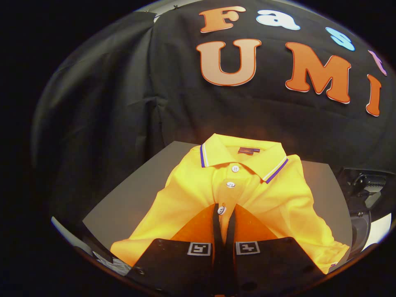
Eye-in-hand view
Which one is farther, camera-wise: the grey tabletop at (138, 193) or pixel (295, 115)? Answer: pixel (295, 115)
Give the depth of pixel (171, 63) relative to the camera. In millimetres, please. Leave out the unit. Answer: 617
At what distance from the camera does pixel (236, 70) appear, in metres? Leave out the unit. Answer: 0.513
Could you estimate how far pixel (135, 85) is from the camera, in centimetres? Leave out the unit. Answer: 62.0
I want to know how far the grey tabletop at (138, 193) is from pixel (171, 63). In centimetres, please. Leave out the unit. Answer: 77.7
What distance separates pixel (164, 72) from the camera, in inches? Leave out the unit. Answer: 26.0
